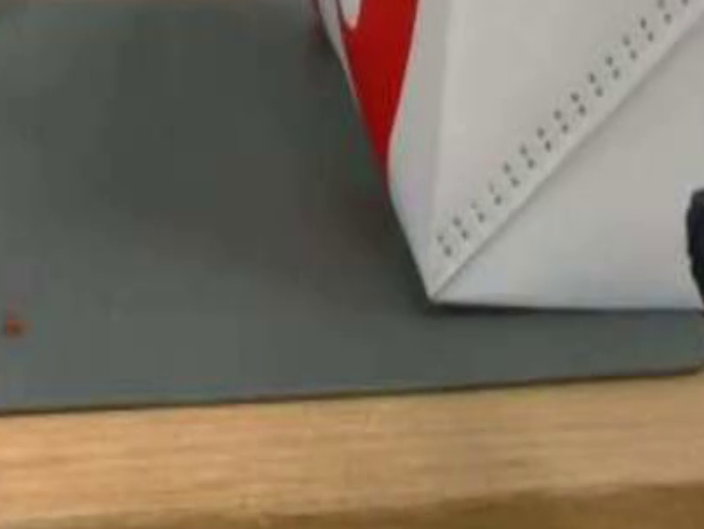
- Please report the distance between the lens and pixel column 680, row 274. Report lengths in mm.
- 200 mm
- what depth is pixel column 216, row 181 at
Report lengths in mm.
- 265 mm
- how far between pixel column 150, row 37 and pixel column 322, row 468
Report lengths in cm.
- 30.5 cm
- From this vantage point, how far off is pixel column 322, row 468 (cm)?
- 15.5 cm
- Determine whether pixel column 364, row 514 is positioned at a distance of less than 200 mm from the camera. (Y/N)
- Y
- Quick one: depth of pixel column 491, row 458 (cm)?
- 16.0 cm
